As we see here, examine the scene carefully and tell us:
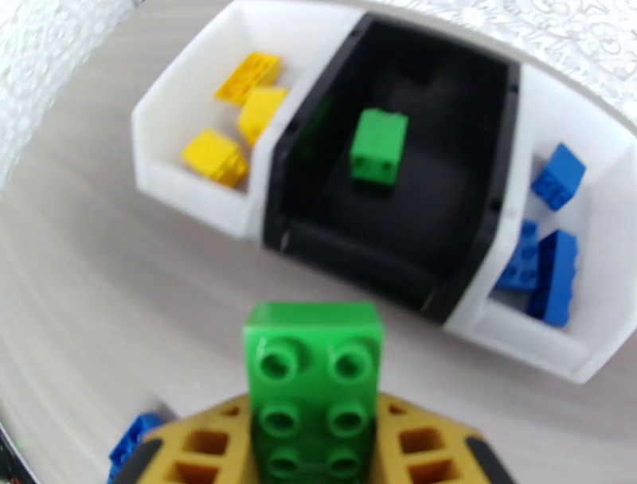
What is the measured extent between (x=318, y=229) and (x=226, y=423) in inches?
5.12

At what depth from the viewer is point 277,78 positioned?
0.278m

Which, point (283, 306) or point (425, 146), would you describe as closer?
point (283, 306)

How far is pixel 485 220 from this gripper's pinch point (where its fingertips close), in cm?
11.1

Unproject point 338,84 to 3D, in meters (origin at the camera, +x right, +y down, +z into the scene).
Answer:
(0.014, -0.097, 0.186)

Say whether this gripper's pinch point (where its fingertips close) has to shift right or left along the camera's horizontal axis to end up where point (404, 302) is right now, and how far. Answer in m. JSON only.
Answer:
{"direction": "right", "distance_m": 0.048}

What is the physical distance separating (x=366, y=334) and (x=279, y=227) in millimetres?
127

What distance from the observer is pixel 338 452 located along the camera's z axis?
0.227ft

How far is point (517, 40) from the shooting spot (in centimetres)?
27.6

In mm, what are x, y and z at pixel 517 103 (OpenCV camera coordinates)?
(123, -85, 158)

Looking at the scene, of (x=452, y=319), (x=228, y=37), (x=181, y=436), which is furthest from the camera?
(x=228, y=37)

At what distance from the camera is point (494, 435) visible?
175 mm

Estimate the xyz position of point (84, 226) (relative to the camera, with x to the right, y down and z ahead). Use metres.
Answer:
(-0.231, -0.018, 0.271)

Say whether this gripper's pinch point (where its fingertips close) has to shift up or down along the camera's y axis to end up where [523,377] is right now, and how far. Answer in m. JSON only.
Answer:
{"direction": "down", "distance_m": 0.045}

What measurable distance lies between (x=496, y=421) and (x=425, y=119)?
238 millimetres

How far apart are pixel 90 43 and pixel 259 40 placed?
45.1 centimetres

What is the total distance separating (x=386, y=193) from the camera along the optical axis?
0.234 meters

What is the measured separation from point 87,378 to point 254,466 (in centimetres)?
25.5

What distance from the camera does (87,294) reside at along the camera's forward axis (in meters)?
0.248

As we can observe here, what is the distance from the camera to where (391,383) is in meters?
0.198

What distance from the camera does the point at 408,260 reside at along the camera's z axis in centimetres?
21.7

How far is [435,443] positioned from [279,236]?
0.488 feet

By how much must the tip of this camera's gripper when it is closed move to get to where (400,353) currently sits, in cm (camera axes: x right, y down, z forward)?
(5.3, 2.1, 11.3)

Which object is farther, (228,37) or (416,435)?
(228,37)

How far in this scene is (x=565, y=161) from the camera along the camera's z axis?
0.615 ft

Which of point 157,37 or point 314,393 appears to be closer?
point 314,393

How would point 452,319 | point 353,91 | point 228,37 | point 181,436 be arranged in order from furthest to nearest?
point 228,37 → point 353,91 → point 452,319 → point 181,436
